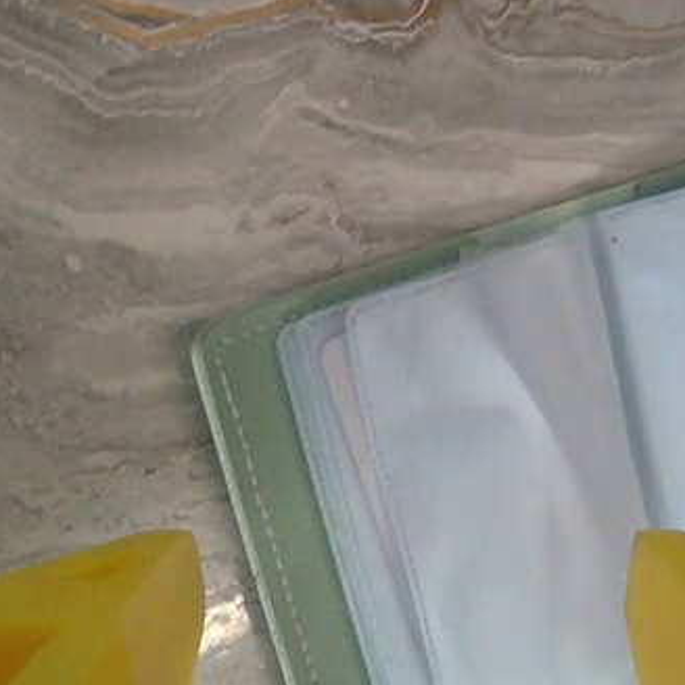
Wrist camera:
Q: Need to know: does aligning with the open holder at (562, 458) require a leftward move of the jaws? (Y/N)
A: N
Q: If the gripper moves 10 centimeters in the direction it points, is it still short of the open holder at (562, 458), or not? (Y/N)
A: N
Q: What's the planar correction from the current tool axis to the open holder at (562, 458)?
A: right by 3.0 centimeters / down by 3.3 centimeters
